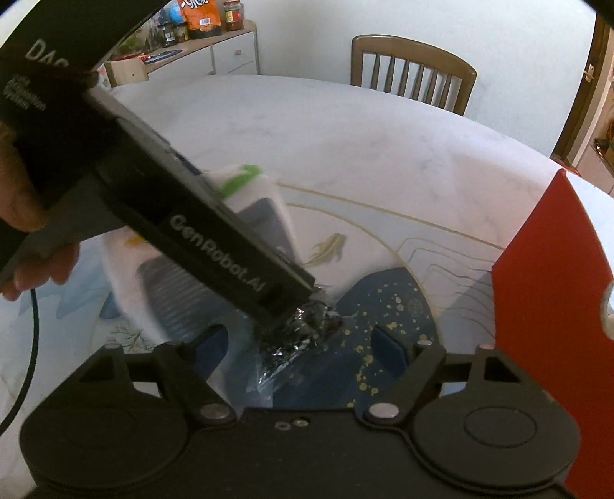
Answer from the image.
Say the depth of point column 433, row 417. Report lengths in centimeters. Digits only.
5.0
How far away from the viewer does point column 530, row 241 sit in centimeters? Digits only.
14.6
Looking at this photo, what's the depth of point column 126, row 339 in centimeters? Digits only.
16.8
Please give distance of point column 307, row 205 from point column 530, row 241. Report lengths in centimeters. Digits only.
17.9
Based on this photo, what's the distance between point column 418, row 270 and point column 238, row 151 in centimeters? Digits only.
22.3
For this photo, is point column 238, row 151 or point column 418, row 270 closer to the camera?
point column 418, row 270
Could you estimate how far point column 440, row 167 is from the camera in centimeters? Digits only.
28.2
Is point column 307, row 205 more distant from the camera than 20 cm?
Yes
